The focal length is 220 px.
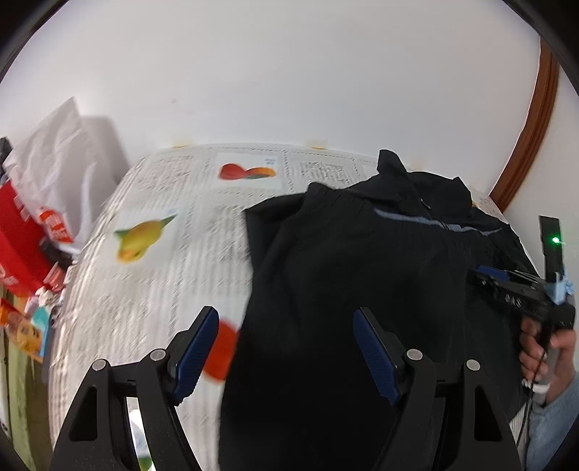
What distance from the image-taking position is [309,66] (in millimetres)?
256

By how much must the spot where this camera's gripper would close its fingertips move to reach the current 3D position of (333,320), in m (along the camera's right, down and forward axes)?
(0.038, 0.020, 0.032)

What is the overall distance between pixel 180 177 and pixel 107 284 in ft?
0.589

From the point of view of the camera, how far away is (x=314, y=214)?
0.219 metres

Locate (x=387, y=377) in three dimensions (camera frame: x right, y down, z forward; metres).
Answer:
(0.038, 0.047, 0.066)

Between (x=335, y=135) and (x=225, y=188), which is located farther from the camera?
(x=335, y=135)

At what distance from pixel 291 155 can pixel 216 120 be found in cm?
14.2

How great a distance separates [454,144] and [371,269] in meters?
0.401

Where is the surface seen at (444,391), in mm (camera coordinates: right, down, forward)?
(61, 54, 55)

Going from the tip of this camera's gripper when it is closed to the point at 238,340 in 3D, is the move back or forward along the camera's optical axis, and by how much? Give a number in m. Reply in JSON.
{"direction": "forward", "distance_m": 0.027}

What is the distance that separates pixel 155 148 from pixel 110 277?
276 millimetres

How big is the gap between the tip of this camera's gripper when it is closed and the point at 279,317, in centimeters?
3.6

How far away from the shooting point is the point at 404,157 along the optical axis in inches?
14.65

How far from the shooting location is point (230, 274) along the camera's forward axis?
0.197m

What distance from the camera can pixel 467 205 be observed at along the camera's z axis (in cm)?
31.8

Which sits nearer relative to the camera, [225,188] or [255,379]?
[255,379]

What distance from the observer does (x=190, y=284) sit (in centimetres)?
18.4

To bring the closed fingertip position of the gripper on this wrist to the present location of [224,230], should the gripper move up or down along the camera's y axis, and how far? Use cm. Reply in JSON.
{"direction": "up", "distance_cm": 5.5}

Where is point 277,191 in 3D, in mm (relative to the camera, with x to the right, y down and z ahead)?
(-10, -75, 281)

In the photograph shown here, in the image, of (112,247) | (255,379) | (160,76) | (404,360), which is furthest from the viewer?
(160,76)

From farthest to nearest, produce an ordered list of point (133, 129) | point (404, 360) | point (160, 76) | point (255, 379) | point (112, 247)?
point (133, 129)
point (160, 76)
point (112, 247)
point (255, 379)
point (404, 360)

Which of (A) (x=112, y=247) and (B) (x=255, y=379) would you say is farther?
(A) (x=112, y=247)

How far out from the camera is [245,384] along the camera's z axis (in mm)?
136

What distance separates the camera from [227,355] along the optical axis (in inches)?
6.00

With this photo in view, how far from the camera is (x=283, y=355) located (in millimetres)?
147

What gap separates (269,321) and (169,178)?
0.245 meters

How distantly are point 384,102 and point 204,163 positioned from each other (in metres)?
0.321
